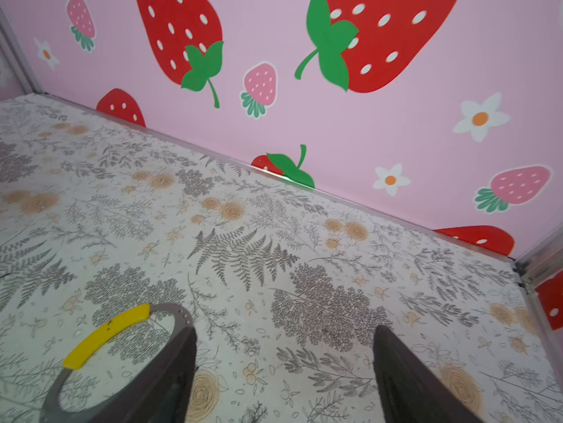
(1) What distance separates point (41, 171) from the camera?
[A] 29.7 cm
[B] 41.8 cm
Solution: [B]
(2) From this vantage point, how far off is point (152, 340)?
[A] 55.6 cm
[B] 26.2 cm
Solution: [B]
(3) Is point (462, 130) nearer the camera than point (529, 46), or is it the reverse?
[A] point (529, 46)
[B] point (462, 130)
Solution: [A]
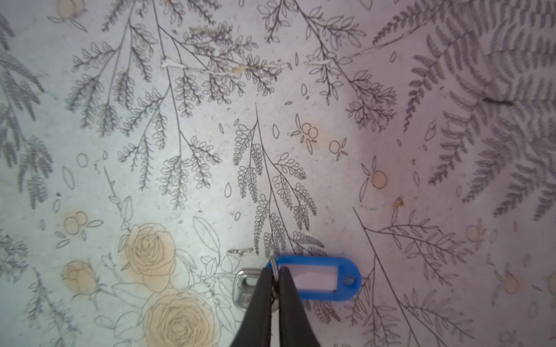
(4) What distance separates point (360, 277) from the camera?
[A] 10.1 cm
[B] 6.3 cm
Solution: [A]
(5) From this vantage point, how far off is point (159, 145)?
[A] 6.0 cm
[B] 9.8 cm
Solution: [B]
